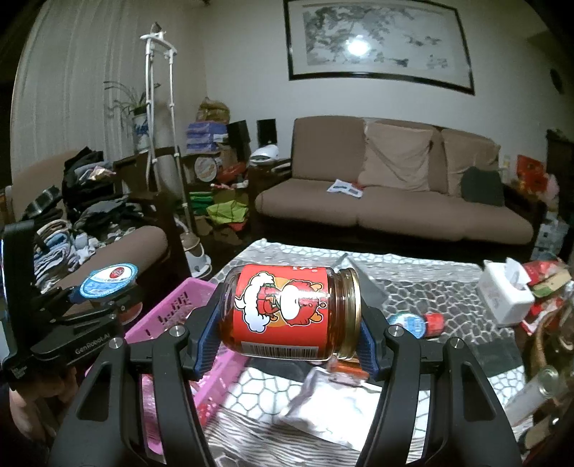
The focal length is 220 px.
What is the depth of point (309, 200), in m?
1.240
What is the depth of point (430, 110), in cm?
134.9
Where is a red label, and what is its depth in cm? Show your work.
Location: (282, 304)
Edge pixels: (234, 306), (328, 310)
Apparent span = sqrt((328 - 234)^2 + (310 - 306)^2) = 94 px
True span: about 3.9 cm
Distance = focal length * true span / apparent span = 220 * 3.9 / 94 = 9.1 cm
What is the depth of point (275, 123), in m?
1.742
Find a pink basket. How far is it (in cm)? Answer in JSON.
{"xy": [192, 294], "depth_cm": 45.4}
